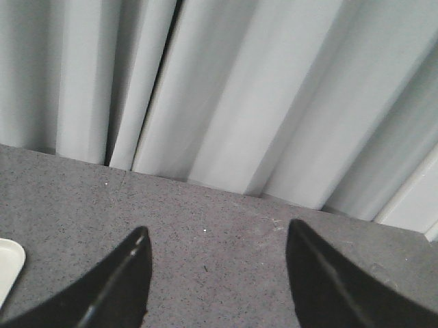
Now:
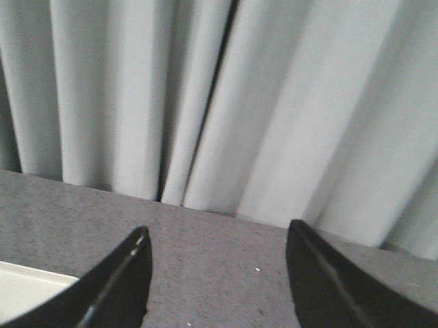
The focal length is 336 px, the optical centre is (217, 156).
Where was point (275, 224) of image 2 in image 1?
[225, 189]
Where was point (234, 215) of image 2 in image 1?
[184, 180]
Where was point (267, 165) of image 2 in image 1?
[218, 130]
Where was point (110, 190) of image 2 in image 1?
[53, 153]
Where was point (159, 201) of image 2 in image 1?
[106, 164]
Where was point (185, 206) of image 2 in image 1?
[134, 169]
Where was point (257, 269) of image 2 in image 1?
[204, 230]
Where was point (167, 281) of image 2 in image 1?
[112, 243]
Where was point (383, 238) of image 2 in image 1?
[324, 201]
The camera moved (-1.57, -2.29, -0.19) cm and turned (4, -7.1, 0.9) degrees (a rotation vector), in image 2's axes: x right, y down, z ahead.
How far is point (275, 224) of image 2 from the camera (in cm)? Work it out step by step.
Match in image 1: (225, 189)
Lens distortion: small
With the camera's turn undone = (225, 189) rotated by (-4, 7.1, -0.9) degrees = (268, 213)
Disparity in y = 213 - 224 = -11 px
Pixels from centre = 213 - 156 = 57 px
Depth = (focal length × move down - pixels from centre × move ahead) / disparity = (336 × (-2.29) - 57 × (-0.19)) / (-11) = (-769.44 - (-10.83)) / (-11) = -758.61 / (-11) = 69.0 cm
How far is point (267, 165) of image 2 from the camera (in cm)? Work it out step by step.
Match in image 1: (218, 130)
Lens distortion: small
With the camera's turn undone = (218, 130) rotated by (-4, 7.1, -0.9) degrees = (260, 153)
Disparity in y = 153 - 165 = -12 px
Pixels from centre = 153 - 156 = -3 px
Depth = (focal length × move down - pixels from centre × move ahead) / disparity = (336 × (-2.29) - (-3) × (-0.19)) / (-12) = (-769.44 - 0.57) / (-12) = -770.01 / (-12) = 64.2 cm
